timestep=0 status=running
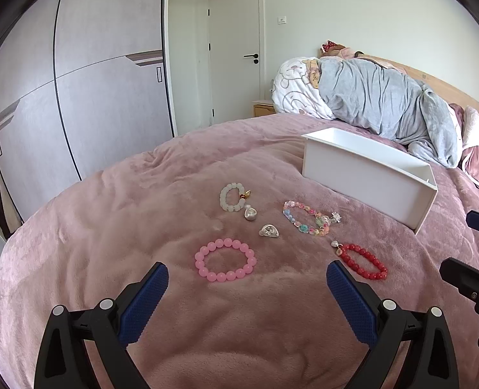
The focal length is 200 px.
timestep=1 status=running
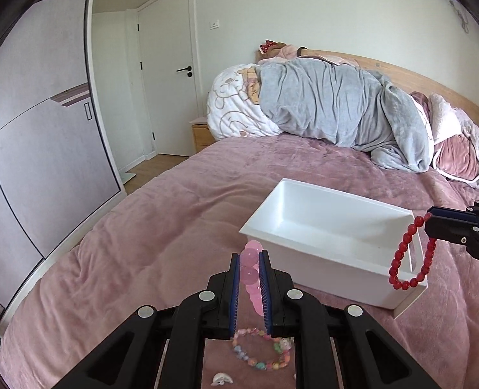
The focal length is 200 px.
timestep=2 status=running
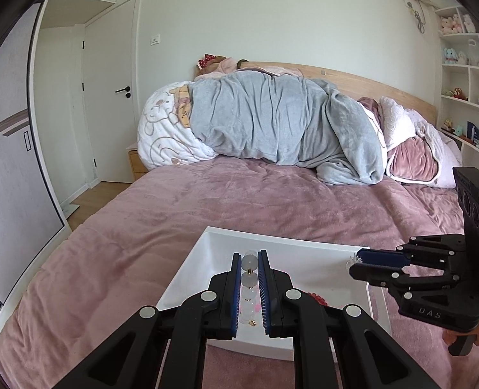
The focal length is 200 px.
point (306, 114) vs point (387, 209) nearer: Point (387, 209)
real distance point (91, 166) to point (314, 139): 239.1 centimeters
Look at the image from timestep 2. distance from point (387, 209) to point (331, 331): 61.0 centimeters
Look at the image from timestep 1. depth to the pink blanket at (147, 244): 35.2 centimeters
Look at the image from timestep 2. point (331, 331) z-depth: 5.8 centimeters
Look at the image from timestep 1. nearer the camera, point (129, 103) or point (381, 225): Point (381, 225)
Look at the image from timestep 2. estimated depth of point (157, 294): 29.3 centimeters
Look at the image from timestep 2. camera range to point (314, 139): 73.3 centimeters
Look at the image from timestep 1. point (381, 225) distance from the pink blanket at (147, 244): 46.9 centimeters
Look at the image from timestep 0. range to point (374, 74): 70.8 centimeters
